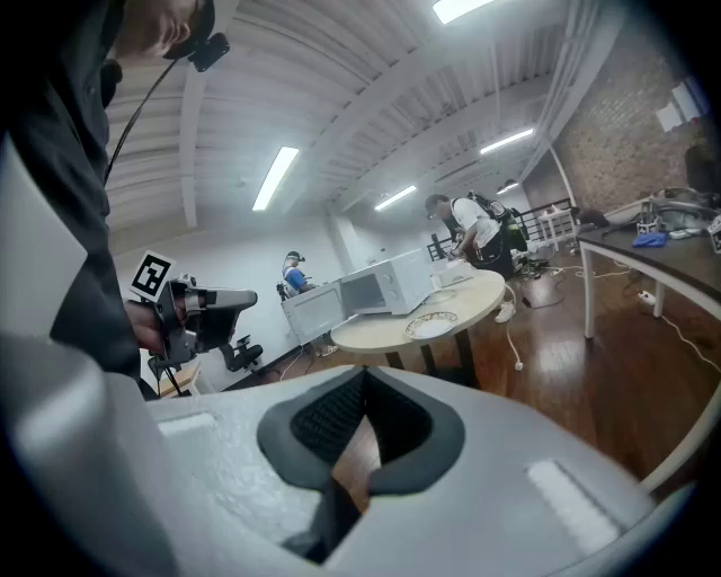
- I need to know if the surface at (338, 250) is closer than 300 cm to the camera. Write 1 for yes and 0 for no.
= 0
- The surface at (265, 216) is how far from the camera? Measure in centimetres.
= 292.0
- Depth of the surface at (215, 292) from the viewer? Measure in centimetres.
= 20.3
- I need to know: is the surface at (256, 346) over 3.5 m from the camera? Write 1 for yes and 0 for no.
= 0
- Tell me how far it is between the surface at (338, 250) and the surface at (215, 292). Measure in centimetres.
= 390.8
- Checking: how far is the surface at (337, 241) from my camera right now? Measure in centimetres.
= 392.8
